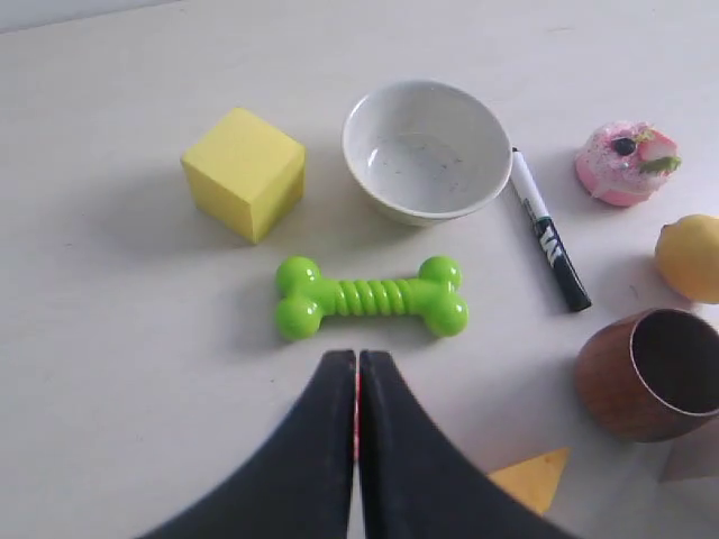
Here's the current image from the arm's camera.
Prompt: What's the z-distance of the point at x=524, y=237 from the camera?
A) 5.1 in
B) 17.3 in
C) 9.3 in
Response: B

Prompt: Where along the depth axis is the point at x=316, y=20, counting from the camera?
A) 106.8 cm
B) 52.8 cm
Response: B

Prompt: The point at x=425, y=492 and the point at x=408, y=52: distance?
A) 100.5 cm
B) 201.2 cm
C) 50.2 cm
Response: C

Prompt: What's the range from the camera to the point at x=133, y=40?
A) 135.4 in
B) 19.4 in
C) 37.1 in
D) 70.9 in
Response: B

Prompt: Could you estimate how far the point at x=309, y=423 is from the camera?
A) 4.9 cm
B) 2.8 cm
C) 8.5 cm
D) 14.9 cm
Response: C

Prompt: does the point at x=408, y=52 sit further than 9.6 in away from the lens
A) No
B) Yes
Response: B

